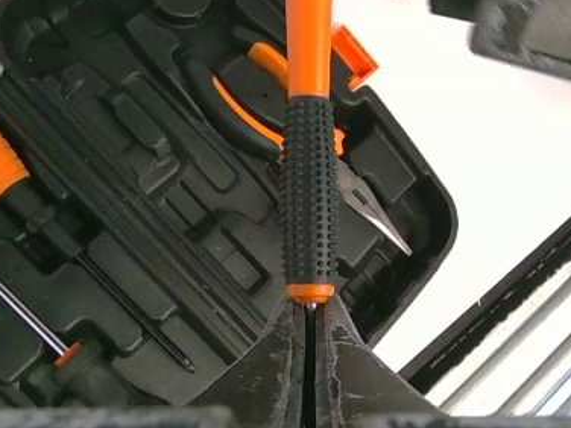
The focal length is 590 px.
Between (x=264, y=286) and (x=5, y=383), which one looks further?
(x=264, y=286)

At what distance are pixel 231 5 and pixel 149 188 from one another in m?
0.118

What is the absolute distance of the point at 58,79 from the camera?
30.3 cm

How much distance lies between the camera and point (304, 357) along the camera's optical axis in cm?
11.6

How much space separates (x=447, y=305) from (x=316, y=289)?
0.267 metres

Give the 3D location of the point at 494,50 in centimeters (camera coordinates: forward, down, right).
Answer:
(13.3, -3.7, 4.8)

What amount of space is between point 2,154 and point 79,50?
78mm

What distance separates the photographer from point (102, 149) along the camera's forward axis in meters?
0.292

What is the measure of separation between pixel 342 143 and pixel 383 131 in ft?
0.083

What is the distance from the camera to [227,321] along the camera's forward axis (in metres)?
0.296

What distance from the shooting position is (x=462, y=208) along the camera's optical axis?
39.1 centimetres

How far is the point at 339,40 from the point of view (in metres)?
0.378

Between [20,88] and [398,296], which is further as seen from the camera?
[398,296]

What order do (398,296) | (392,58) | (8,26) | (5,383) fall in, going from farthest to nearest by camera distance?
(392,58)
(398,296)
(8,26)
(5,383)

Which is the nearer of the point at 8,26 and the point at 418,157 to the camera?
the point at 8,26

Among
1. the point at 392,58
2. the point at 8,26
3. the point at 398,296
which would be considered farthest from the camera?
the point at 392,58

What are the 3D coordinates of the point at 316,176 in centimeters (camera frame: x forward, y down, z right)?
(13.1, -0.8, 0.7)

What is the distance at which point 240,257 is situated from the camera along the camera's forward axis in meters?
0.315

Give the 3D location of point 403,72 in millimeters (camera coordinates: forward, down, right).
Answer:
(396, -95, 79)

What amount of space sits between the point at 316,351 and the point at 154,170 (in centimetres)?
21.8

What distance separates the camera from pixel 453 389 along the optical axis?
36.1cm

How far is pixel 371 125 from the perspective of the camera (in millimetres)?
348

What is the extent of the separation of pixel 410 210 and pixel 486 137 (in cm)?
9.8
